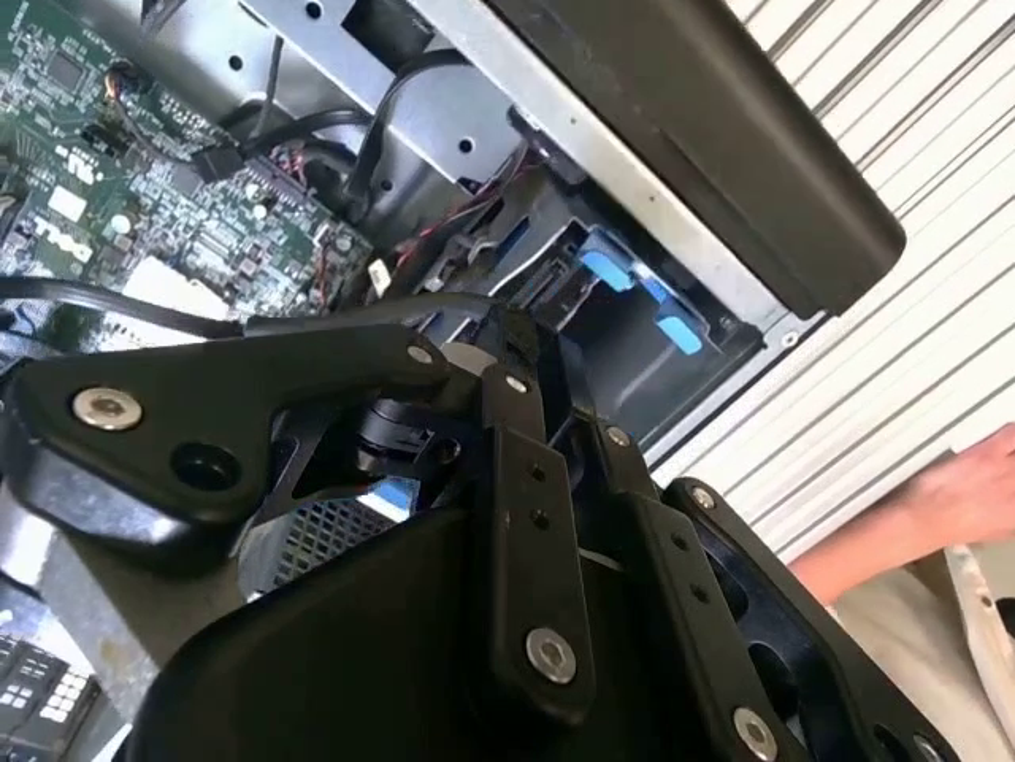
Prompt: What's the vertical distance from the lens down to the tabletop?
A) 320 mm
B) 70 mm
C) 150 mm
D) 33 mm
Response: A)

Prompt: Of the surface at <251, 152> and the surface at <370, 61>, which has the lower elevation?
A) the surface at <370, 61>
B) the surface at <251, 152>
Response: B)

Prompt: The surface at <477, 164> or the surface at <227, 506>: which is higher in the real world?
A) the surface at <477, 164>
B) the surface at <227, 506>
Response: B)

